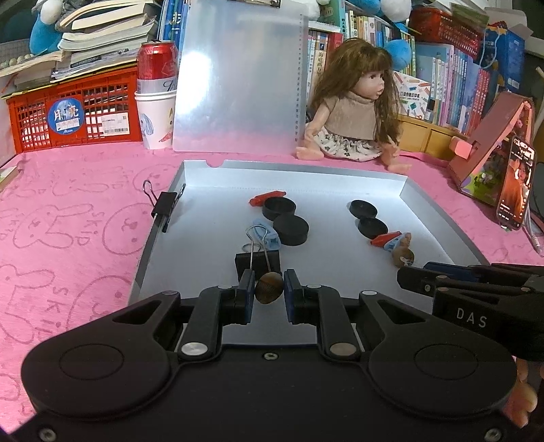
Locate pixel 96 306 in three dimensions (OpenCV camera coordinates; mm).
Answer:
(-127, 68, 145)

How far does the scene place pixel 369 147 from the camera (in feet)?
1.459

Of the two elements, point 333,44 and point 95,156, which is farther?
point 333,44

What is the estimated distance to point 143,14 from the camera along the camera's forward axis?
0.292m

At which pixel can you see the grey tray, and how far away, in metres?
(340, 173), 0.308 metres

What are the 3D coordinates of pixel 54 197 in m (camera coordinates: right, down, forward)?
(-0.283, -0.022, 0.243)

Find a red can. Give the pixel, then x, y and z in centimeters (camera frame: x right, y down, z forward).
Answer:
[157, 62], at (-16.8, -22.5, 30.2)

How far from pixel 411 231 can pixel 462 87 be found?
0.556 metres

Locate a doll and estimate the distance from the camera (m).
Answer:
(353, 108), 0.403 m

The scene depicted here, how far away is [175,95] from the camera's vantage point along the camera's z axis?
358mm

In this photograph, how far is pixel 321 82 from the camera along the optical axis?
1.306 feet

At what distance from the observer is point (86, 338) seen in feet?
0.171

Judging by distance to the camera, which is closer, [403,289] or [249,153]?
[403,289]

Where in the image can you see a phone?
(515, 183)

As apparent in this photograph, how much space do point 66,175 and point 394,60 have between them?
0.649 meters

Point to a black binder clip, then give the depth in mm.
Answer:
(257, 261), 186 mm

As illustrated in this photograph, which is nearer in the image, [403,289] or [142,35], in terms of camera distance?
[403,289]

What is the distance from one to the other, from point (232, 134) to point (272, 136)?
6.6 centimetres

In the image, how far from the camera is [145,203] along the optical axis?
25.7 cm

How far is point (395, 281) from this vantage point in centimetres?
20.1

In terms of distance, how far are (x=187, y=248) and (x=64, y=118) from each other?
1.469 ft

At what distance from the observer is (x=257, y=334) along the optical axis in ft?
0.497

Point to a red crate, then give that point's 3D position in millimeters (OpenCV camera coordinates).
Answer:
[71, 112], at (-399, -204, 361)
